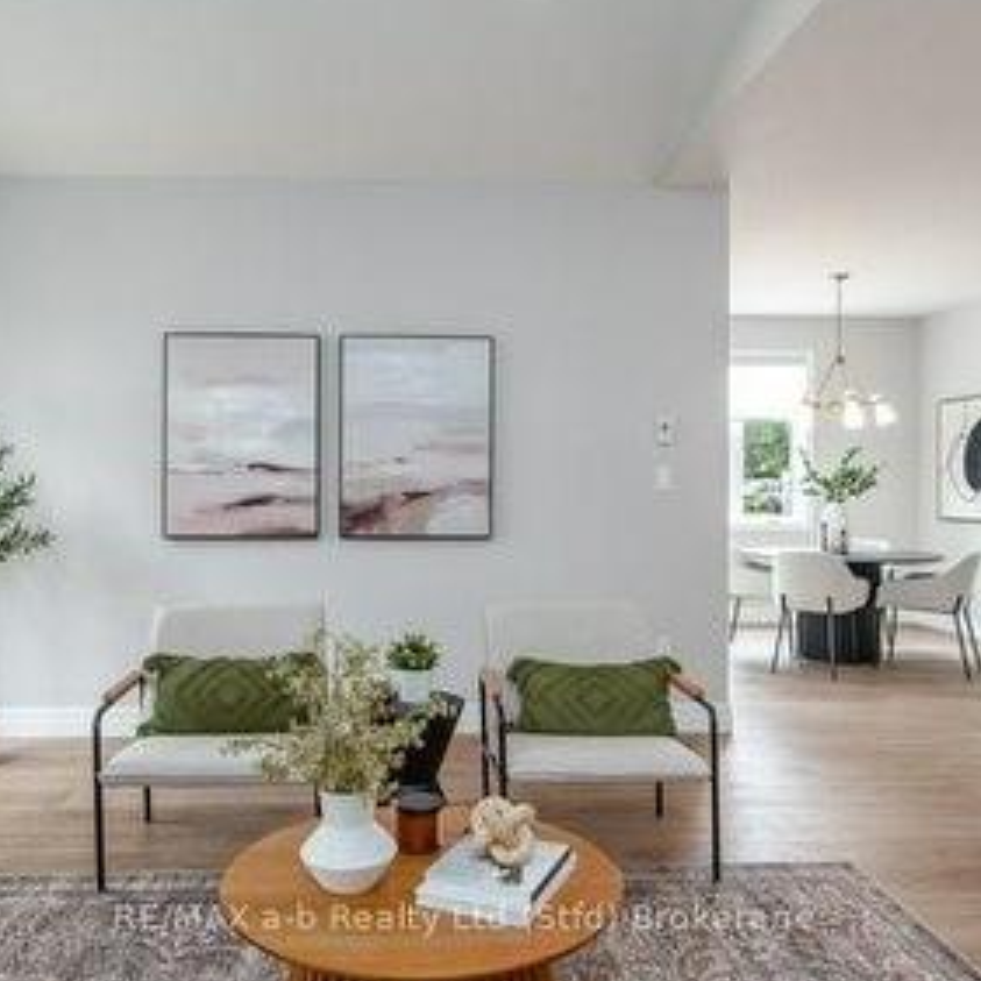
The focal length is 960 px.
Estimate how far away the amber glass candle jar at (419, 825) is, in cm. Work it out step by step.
Opposite edges: (419, 786), (419, 856)
True size ~ 15.4 cm
Size in pixels = 856 - 786 = 70 px
Distance = focal length * true size / size in pixels = 960 * 15.4 / 70 = 211.2 cm
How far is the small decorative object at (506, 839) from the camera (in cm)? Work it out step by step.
Opposite edges: (503, 796), (503, 873)
True size ~ 15.7 cm
Size in pixels = 873 - 796 = 77 px
Distance = focal length * true size / size in pixels = 960 * 15.7 / 77 = 195.7 cm
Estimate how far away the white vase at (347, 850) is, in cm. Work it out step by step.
Opposite edges: (348, 793), (348, 895)
True size ~ 20.5 cm
Size in pixels = 895 - 793 = 102 px
Distance = focal length * true size / size in pixels = 960 * 20.5 / 102 = 192.9 cm
